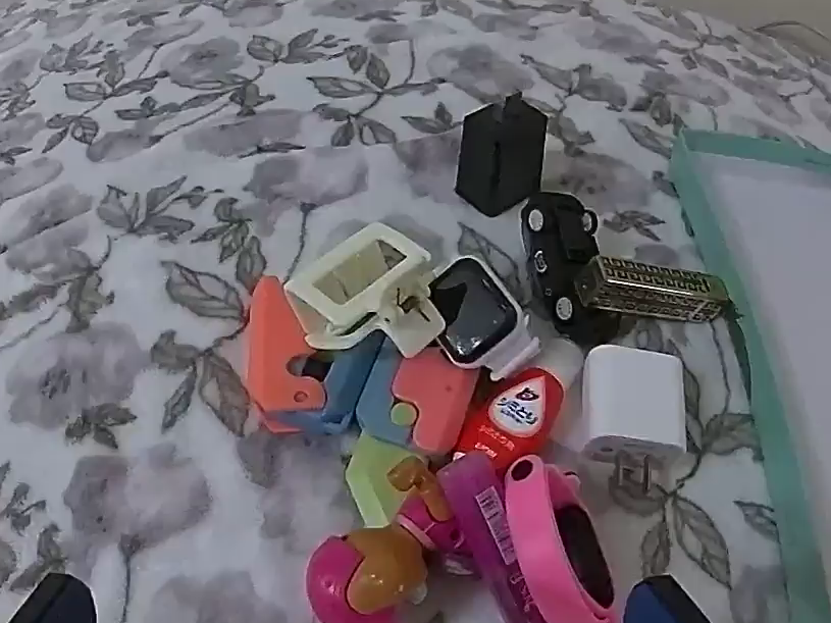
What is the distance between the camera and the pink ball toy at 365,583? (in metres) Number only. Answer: 0.191
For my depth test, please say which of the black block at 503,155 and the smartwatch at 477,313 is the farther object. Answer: black block
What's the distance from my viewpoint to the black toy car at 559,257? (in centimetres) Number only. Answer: 26.5
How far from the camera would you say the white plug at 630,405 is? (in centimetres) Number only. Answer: 22.9
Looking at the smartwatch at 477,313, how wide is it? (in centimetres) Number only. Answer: 3.4
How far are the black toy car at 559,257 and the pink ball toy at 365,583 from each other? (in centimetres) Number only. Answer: 16.7
